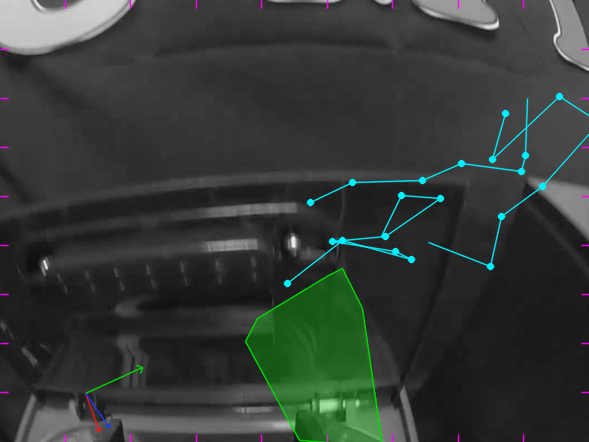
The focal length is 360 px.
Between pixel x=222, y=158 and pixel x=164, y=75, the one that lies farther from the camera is pixel x=222, y=158.
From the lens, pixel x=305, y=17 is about 0.420 m away.
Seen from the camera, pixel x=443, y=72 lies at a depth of 0.473 m.
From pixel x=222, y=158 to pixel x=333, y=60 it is 0.244 m.
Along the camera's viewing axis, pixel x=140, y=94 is 0.461 m out.
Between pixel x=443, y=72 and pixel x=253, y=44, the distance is 0.288 m.
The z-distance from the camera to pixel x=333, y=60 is 0.461 m.
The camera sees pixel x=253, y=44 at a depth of 0.440 m.
